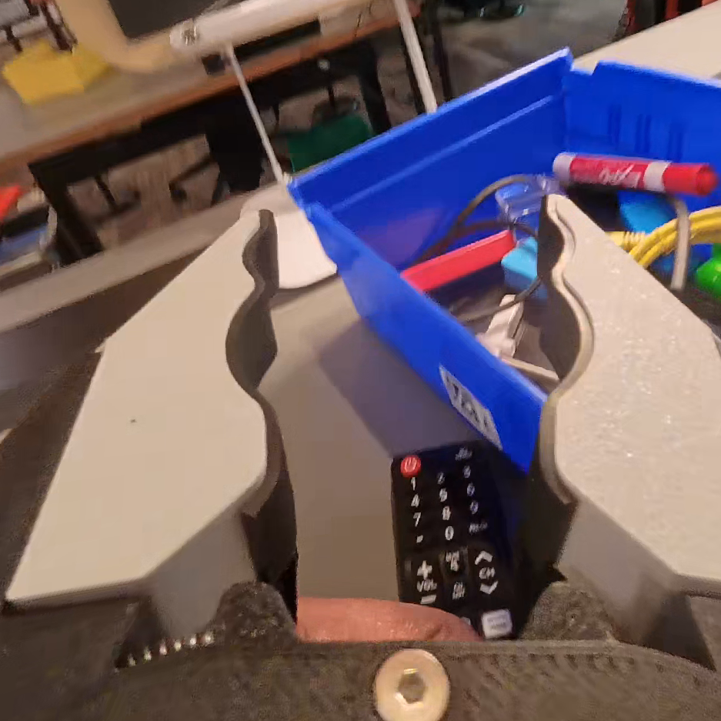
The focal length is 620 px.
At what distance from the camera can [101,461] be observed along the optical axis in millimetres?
80

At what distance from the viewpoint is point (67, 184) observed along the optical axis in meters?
1.694

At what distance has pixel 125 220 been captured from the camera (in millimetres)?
2718

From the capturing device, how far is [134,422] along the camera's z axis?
0.084 m

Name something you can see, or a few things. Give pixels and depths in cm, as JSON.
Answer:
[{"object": "black button remote", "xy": [451, 532], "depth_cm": 26.0}]

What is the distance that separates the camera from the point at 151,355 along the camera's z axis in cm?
9.3

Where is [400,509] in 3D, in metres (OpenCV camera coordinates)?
(0.019, 0.060, 0.275)

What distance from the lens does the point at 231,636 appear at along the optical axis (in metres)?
0.062

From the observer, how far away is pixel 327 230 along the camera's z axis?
31.5 cm

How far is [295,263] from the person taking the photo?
18.36 inches

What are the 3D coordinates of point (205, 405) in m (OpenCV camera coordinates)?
(-0.020, 0.005, 0.085)
